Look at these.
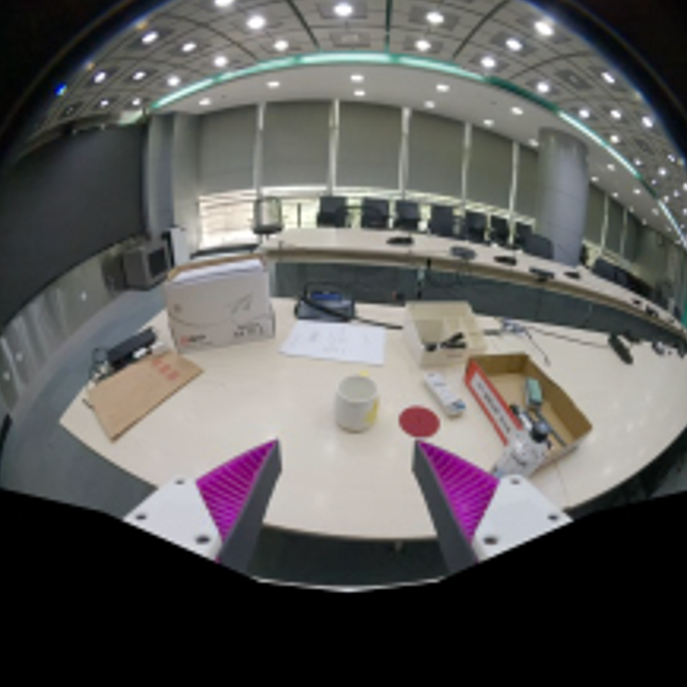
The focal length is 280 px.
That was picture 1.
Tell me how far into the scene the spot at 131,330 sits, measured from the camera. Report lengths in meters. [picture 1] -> 2.31m.
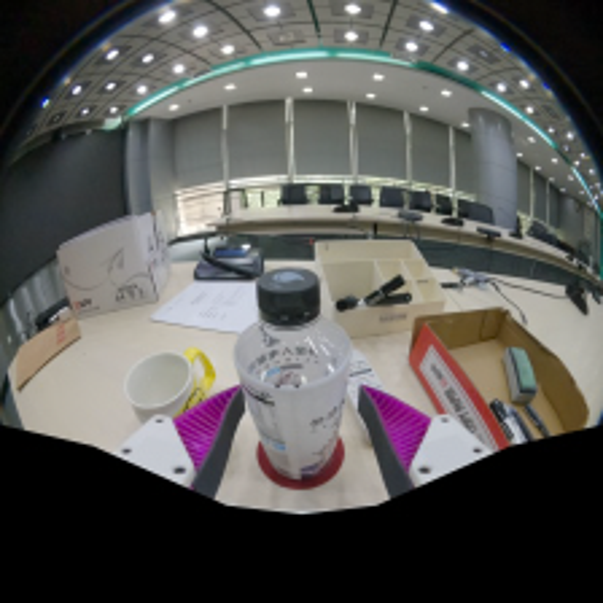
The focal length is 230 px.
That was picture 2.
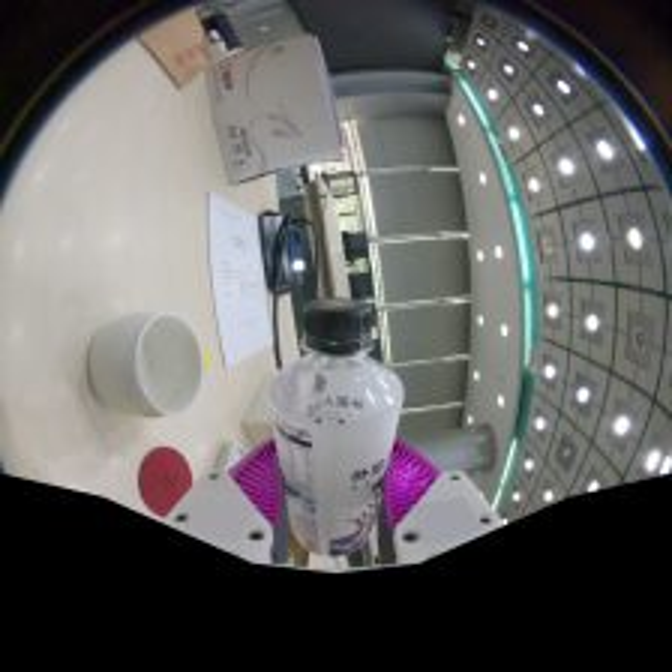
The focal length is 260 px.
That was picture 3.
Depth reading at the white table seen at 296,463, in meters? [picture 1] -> 0.47m.
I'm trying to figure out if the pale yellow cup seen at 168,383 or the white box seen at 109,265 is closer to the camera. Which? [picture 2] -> The pale yellow cup.
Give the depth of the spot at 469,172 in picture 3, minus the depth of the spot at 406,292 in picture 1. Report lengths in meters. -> 1.19m.
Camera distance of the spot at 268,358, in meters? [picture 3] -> 0.56m.
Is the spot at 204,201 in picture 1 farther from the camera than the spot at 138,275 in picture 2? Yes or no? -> Yes.
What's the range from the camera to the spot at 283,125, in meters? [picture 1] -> 3.80m.
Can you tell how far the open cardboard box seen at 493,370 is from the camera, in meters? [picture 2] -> 0.27m.
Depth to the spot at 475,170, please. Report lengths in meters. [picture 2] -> 3.03m.
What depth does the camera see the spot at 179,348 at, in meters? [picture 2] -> 0.36m.
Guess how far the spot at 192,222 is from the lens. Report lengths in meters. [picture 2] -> 4.80m.
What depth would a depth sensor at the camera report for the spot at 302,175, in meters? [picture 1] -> 4.43m.
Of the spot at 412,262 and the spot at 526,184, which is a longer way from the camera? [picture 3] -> The spot at 412,262.
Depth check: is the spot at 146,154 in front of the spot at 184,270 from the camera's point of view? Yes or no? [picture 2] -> No.
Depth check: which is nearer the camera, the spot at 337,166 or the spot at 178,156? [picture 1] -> The spot at 178,156.
